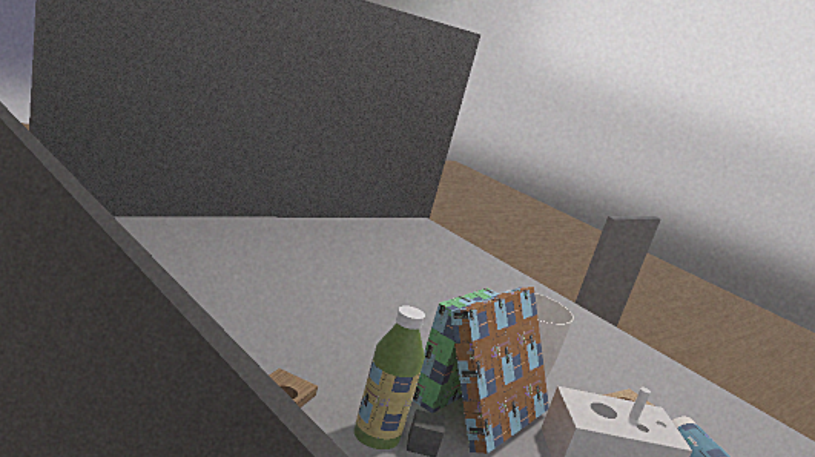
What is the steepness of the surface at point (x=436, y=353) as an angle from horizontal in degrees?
90
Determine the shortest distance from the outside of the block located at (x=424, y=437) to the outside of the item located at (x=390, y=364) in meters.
0.01
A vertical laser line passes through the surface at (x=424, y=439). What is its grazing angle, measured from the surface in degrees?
0
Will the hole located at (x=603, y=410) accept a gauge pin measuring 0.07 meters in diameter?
no
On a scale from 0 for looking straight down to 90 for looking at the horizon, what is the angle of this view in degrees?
73
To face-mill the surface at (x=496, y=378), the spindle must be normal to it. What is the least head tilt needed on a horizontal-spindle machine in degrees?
28
